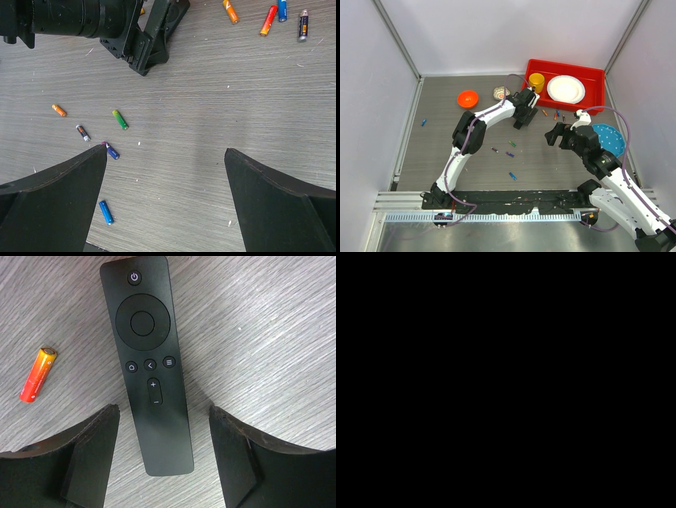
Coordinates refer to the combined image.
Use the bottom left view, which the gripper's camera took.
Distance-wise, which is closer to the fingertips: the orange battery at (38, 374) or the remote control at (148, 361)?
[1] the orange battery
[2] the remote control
2
